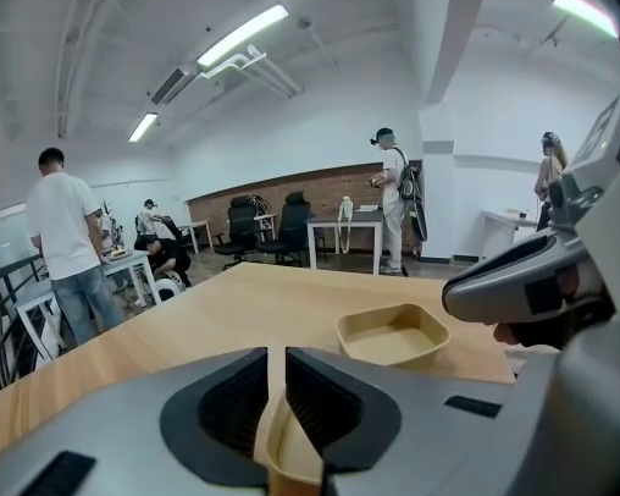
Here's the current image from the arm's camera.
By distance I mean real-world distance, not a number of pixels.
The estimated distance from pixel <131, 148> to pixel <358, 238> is 5.31m.
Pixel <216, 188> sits 3.60m from the camera.
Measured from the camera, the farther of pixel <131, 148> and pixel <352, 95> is pixel <131, 148>.
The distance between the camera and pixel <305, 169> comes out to 2.80m.
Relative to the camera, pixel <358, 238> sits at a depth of 2.91m.
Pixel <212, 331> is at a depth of 0.32m.
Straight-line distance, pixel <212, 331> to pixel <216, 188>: 4.04m.
